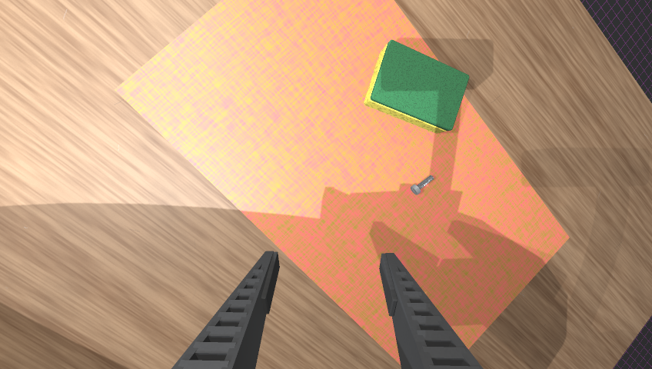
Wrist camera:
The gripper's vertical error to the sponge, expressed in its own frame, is 6.5 centimetres up.
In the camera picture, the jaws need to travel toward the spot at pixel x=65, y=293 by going down.
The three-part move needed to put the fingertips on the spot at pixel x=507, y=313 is 22.8 centimetres right, 19.5 centimetres down and 9.7 centimetres forward.
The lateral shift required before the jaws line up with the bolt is 10.0 centimetres right.
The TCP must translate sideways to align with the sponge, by 8.4 centimetres right.
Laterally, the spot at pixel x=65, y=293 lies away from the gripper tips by 24.2 centimetres left.
